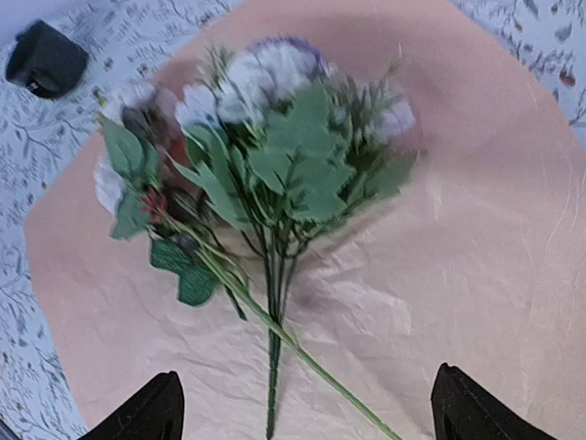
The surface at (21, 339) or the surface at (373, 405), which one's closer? The surface at (373, 405).
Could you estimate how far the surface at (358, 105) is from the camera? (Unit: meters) 0.189m.
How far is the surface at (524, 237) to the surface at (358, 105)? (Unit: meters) 0.149m.
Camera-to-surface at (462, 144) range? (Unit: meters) 0.230m.
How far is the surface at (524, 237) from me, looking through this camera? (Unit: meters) 0.208m.
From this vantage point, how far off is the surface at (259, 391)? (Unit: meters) 0.253m.
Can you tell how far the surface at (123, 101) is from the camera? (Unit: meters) 0.263m.
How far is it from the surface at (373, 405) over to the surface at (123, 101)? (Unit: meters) 0.313m.
